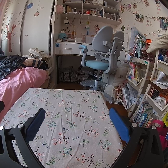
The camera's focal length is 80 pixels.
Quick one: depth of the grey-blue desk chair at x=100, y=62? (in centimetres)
around 81.5 centimetres
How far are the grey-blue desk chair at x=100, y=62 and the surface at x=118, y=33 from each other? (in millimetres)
around 387 millimetres
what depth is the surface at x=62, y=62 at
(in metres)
around 1.707 metres
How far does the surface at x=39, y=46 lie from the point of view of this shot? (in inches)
around 40.2 inches
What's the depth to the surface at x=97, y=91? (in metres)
around 0.507 metres
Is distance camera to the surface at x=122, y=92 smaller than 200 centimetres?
yep
